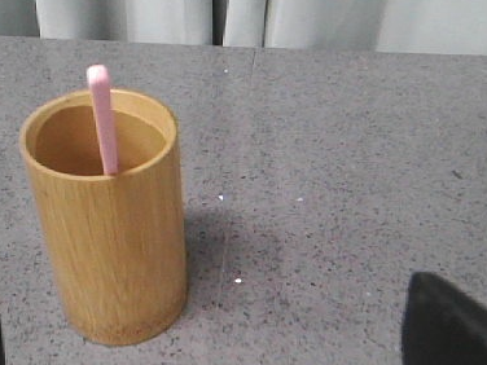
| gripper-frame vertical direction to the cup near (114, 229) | Down. |
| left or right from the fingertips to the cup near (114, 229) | Left. |
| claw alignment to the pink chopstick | Left: 1.5 inches, then up: 0.8 inches. |
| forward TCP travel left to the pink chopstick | 4.6 inches. |
